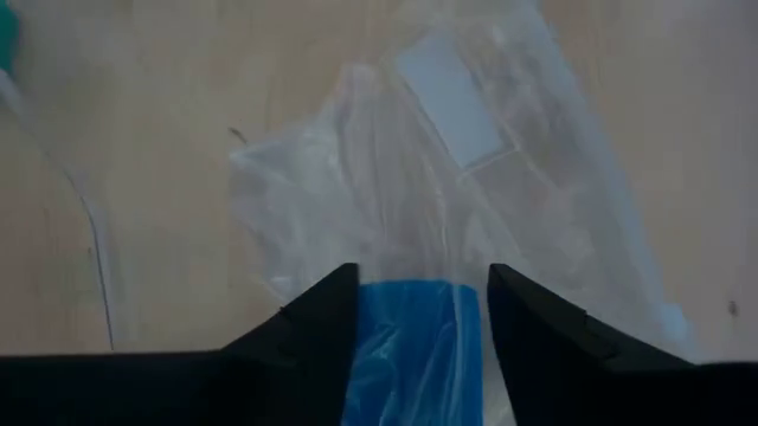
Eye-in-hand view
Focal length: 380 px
Q1. Give the distance from the end effector fingertips to the blue roll at (x=415, y=344).
(1) 48 mm
(2) 33 mm
A1. 1

